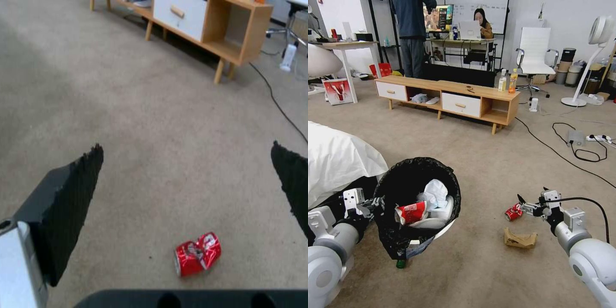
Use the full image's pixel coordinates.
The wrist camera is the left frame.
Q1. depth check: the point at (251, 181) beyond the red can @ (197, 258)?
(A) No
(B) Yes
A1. (B) Yes

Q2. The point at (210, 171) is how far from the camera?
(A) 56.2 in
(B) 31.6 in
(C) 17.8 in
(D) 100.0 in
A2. (B) 31.6 in

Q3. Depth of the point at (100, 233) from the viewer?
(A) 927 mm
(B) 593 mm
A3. (B) 593 mm

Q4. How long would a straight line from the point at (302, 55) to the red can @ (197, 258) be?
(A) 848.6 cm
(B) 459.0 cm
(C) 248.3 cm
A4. (C) 248.3 cm

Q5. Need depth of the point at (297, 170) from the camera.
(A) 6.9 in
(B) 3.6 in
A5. (B) 3.6 in

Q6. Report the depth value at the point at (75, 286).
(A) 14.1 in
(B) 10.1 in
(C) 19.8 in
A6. (C) 19.8 in

